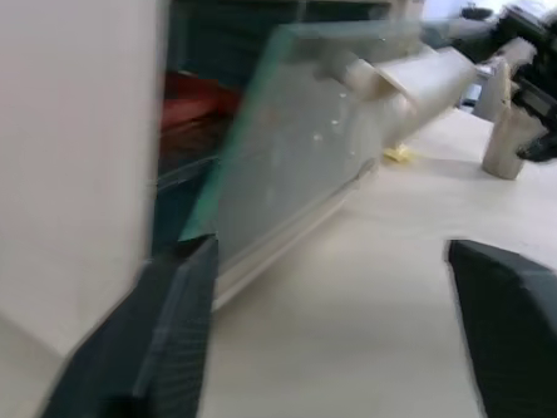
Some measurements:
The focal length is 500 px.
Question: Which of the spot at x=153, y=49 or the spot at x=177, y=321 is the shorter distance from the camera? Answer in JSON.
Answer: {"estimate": "spot at x=177, y=321"}

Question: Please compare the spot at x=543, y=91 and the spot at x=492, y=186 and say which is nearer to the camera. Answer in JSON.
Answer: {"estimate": "spot at x=543, y=91"}

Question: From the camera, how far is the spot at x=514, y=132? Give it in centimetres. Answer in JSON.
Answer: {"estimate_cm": 56.9}

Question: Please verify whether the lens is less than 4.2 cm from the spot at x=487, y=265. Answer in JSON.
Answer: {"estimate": false}

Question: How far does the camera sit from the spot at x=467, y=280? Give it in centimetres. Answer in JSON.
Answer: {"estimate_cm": 9.3}

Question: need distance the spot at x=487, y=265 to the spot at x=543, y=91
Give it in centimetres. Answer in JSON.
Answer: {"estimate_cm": 26.3}

